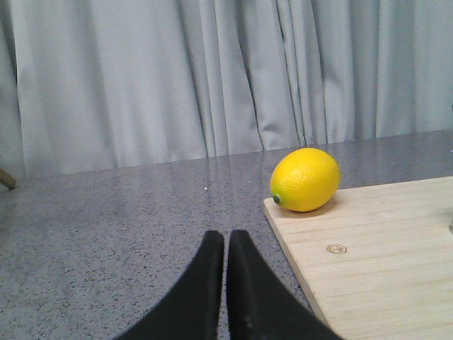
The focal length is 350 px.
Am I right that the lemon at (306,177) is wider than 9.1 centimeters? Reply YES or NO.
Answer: NO.
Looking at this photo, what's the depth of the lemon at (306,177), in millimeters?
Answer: 359
